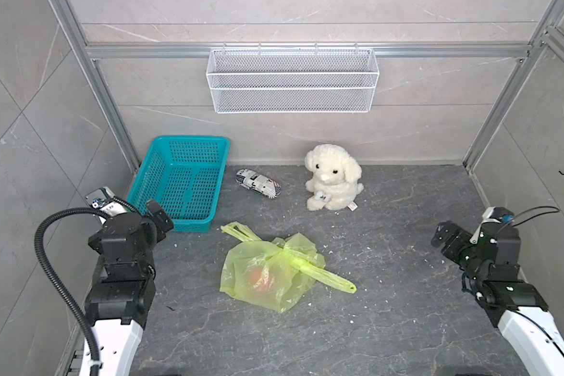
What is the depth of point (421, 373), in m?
0.808
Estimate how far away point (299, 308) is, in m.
0.902
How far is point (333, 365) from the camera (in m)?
0.820
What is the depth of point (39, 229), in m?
0.488
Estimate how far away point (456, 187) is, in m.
1.171
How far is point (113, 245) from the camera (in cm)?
51.2
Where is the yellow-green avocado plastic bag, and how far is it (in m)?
(268, 275), 0.794 m
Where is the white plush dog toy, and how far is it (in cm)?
(336, 176), 96.9 cm
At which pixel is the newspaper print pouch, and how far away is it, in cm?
(261, 184), 112.5 cm
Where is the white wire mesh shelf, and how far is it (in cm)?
(237, 85), 90.1 cm
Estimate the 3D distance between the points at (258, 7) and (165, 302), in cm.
78.3
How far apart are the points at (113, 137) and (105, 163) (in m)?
0.096
